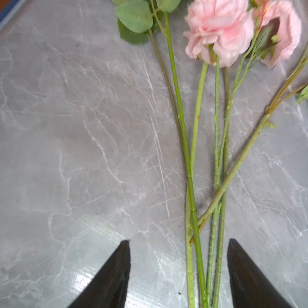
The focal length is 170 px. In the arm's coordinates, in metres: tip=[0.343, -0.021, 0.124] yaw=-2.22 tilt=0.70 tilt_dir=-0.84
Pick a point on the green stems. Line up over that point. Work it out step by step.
Green stems: at (188, 161)
Where the gripper would land: (162, 220)
Gap right in the image ≈ 0.029 m
Gap up in the image ≈ 0.063 m
Image right, in the arm's axes = (cos(yaw), sin(yaw)) = (cos(-2.22), sin(-2.22)) = (-0.605, -0.797)
Image up, in the arm's axes = (-sin(yaw), cos(yaw)) = (0.797, -0.605)
Move = gap right × image right + gap up × image up = 0.029 × (-0.605, -0.797) + 0.063 × (0.797, -0.605) = (0.033, -0.061) m
Goal = tip + move = (0.343, -0.021) + (0.033, -0.061) = (0.376, -0.082) m
Distance to move = √(0.033² + (-0.061)²) = 0.069 m
Lined up to begin with (within 0.02 m)? 0.069 ≥ 0.02, so no
